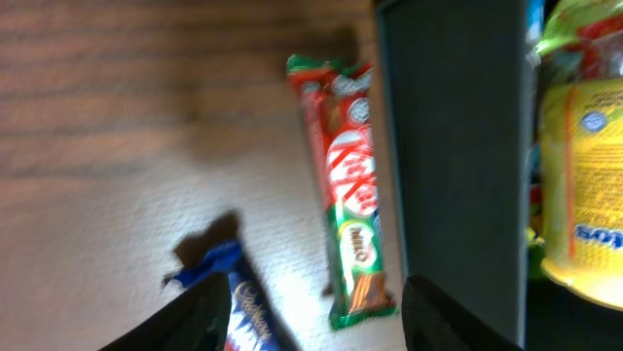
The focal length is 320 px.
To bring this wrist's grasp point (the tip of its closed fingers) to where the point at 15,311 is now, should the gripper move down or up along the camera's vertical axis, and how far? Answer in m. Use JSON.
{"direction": "down", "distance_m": 0.029}

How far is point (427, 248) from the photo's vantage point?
165 millimetres

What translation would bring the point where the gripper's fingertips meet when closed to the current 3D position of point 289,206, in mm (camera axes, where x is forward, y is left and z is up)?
(68, 11, 18)

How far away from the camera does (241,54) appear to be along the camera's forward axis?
139 millimetres

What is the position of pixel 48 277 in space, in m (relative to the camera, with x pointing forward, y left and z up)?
(0.145, 0.123, -0.047)

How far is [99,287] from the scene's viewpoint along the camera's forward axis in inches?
5.96

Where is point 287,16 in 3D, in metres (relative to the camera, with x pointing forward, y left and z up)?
(0.139, 0.012, 0.071)

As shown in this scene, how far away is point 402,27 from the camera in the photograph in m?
0.144

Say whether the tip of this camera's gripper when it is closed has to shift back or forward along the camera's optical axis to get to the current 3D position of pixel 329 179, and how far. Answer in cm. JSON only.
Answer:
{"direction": "forward", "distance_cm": 4.7}

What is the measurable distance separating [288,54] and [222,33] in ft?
0.097

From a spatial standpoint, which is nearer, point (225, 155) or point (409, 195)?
point (225, 155)

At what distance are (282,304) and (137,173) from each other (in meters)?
0.103

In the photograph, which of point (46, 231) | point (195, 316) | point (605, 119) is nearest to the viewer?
point (195, 316)

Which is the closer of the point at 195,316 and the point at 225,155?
the point at 195,316

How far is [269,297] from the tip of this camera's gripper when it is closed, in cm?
8.9

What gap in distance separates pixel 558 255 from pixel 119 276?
8.19 inches

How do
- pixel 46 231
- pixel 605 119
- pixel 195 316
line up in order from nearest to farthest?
pixel 195 316 < pixel 605 119 < pixel 46 231

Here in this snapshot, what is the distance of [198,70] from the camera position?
137mm

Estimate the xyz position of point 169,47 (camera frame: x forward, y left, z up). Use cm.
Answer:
(13.2, 6.0, 5.4)

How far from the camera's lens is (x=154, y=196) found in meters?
0.146

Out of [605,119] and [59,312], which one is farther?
[59,312]

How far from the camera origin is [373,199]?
0.483ft

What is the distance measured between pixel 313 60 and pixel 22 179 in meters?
0.133

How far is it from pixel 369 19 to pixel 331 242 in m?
0.109

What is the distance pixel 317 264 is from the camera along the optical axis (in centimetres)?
17.6

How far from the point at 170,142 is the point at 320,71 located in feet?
0.242

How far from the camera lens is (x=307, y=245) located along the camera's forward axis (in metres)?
0.171
